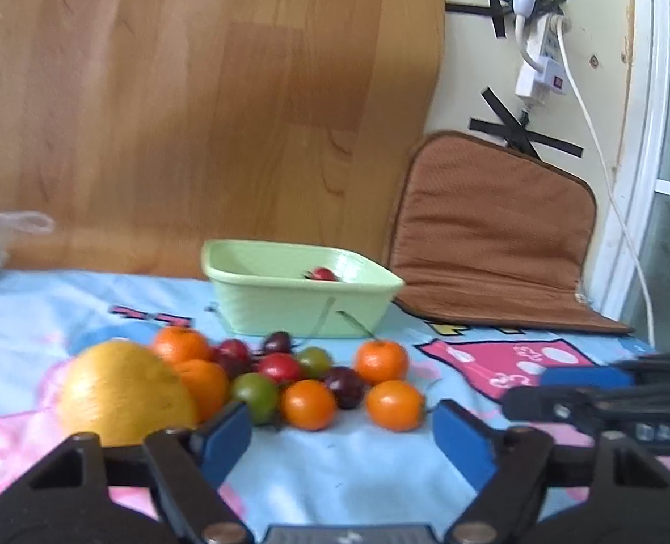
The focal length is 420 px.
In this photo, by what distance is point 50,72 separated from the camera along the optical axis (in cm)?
40.2

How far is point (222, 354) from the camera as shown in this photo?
261mm

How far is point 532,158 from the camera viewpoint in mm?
582

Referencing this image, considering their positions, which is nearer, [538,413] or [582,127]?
[538,413]

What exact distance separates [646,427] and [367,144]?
472mm

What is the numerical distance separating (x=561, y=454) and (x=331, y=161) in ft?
1.592

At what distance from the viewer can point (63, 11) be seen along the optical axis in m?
0.377

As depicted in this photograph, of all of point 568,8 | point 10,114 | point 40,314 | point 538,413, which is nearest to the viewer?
point 538,413

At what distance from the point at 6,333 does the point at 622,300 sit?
86.2 cm

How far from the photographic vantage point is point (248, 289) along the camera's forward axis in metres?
0.323

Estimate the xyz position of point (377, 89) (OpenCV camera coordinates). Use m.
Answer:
(0.051, -0.231, 0.495)

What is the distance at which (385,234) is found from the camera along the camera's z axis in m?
0.578

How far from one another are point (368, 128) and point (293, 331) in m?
0.298

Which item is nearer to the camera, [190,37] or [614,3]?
[190,37]

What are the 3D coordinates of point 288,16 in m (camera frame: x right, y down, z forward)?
(-0.058, -0.313, 0.444)

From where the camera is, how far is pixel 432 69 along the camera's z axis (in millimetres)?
492

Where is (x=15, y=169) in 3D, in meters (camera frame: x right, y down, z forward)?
(-0.422, -0.146, 0.430)

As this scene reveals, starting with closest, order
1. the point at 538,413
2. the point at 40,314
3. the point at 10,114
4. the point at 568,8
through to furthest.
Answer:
the point at 538,413 → the point at 40,314 → the point at 10,114 → the point at 568,8

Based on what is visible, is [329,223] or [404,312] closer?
[404,312]

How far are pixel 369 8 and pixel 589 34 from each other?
1.384 feet

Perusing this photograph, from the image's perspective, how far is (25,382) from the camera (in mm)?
213

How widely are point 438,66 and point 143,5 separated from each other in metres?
0.381

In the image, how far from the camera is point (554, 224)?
2.027 ft
